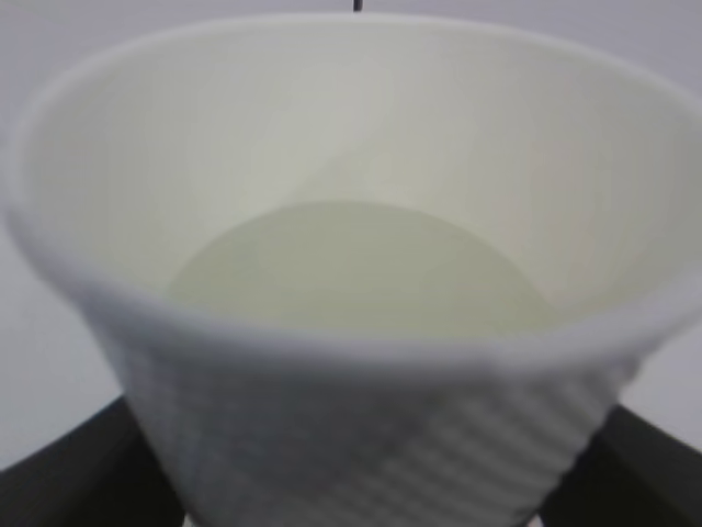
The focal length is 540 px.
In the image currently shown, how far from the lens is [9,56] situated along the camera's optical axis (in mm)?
286

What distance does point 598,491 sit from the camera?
74 mm

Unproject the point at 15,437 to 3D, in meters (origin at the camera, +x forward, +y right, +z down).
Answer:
(0.158, -0.097, 0.056)

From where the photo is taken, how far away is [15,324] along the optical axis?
0.637 ft

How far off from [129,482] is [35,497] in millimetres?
13

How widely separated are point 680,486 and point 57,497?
0.074 meters

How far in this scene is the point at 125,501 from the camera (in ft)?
0.237

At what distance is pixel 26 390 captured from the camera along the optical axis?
17.2 cm

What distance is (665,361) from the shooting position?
0.206 meters

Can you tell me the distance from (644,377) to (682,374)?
1.5 centimetres

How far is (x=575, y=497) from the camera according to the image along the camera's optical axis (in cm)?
7.9

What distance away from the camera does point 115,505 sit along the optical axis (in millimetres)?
70

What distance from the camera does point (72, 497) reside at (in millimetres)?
63

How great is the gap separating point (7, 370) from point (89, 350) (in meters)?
0.025

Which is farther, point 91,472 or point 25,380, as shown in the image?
point 25,380

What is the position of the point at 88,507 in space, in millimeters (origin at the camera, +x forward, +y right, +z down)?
(64, -31, 31)

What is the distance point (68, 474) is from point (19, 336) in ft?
0.480

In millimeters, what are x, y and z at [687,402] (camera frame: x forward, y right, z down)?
(190, 117, 55)

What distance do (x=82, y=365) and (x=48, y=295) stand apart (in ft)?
0.136
